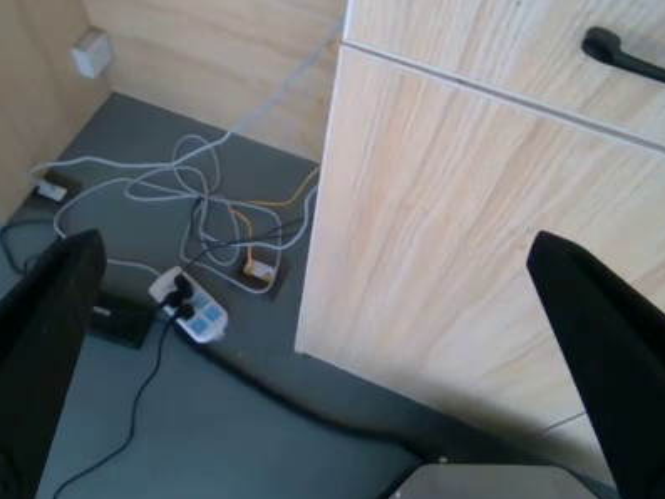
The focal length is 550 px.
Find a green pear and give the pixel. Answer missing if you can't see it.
missing
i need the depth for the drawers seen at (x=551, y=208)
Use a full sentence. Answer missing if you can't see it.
From the lens, the drawers seen at (x=551, y=208) are about 49.9 cm away.
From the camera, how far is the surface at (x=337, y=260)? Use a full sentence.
From the look of it, the surface at (x=337, y=260) is 69.0 cm from the camera.
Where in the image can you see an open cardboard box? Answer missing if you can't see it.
missing
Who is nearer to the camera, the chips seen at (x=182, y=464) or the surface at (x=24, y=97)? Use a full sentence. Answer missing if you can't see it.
missing
